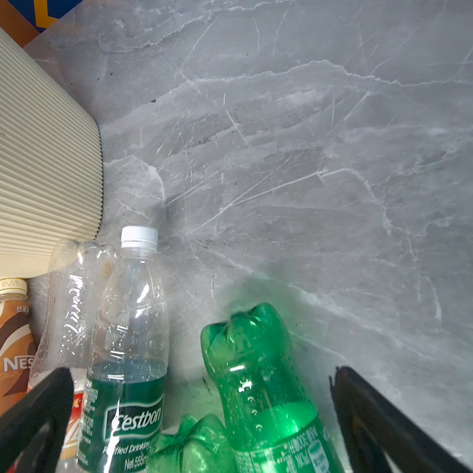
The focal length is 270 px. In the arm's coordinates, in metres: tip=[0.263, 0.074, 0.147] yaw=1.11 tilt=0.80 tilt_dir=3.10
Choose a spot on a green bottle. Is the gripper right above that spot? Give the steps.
Green bottle: pixel (278, 434)
Going straight down, the gripper lands at: (248, 347)
Offset right in the picture ≈ 0.015 m
Offset up in the picture ≈ -0.042 m
Picture right, in the arm's axes = (cos(yaw), sin(yaw)) = (cos(1.11), sin(1.11)) = (0.445, 0.896)
Picture up, in the arm's axes = (-sin(yaw), cos(yaw)) = (-0.896, 0.445)
Move = offset right · picture right + offset up · picture up = 0.015 · (0.445, 0.896) + (-0.042) · (-0.896, 0.445) = (0.044, -0.005) m
New position = tip + move = (0.263, 0.074) + (0.044, -0.005) = (0.307, 0.069) m
Length of the move = √(0.044² + (-0.005)²) = 0.044 m
Lined up (within 0.02 m)? 0.044 ≥ 0.02, so no
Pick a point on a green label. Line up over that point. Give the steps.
Green label: pixel (122, 412)
Going straight down, the gripper lands at: (248, 347)
Offset right in the picture ≈ -0.091 m
Offset up in the picture ≈ -0.044 m
Picture right, in the arm's axes = (cos(yaw), sin(yaw)) = (cos(1.11), sin(1.11)) = (0.445, 0.896)
Picture up, in the arm's axes = (-sin(yaw), cos(yaw)) = (-0.896, 0.445)
Move = offset right · picture right + offset up · picture up = -0.091 · (0.445, 0.896) + (-0.044) · (-0.896, 0.445) = (-0.001, -0.101) m
New position = tip + move = (0.263, 0.074) + (-0.001, -0.101) = (0.262, -0.027) m
Length of the move = √((-0.001)² + (-0.101)²) = 0.101 m
Already lined up (within 0.02 m)? 0.101 ≥ 0.02, so no
